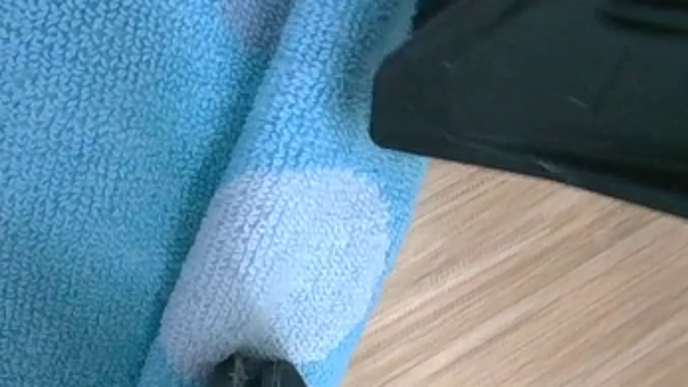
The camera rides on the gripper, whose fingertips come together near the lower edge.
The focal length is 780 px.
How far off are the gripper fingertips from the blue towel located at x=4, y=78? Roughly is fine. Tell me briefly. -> It measures 70 millimetres.
